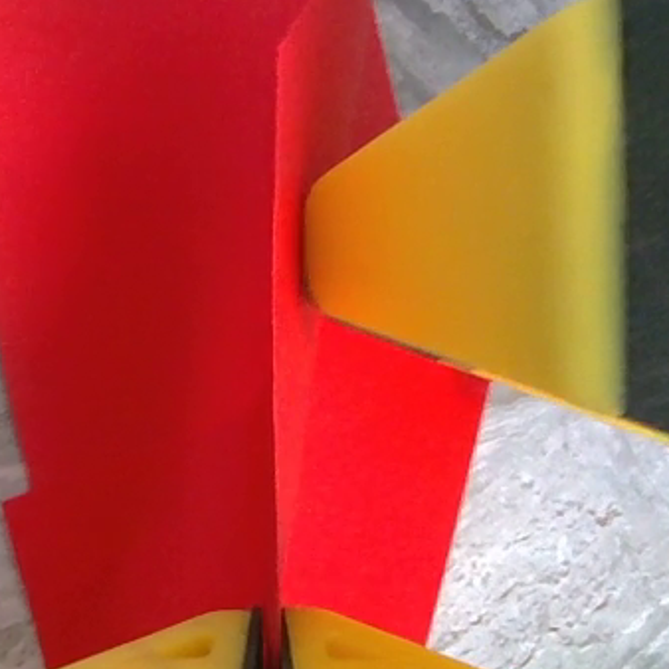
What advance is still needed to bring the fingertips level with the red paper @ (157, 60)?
Still 54 mm.
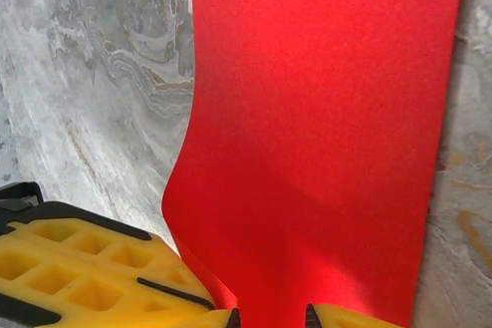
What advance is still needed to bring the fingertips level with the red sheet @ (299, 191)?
Still 30 mm.
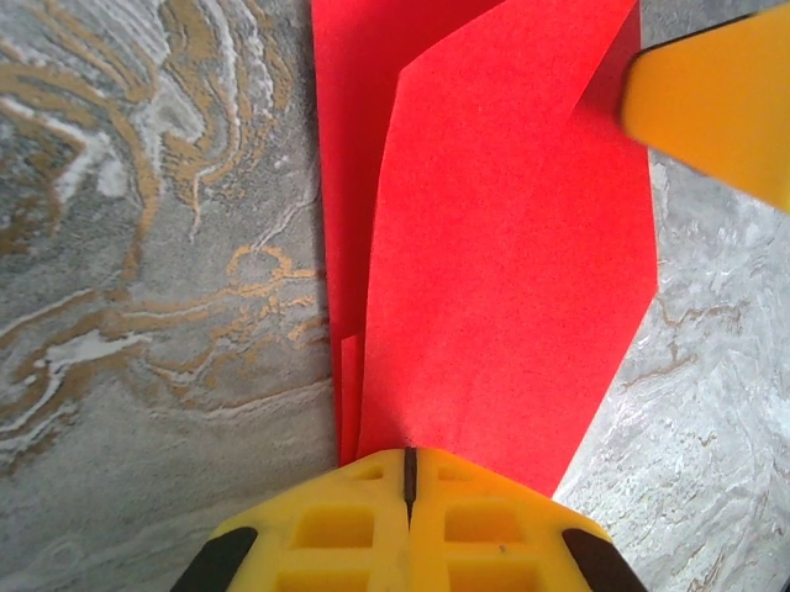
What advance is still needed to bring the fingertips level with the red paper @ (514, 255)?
Still 29 mm.
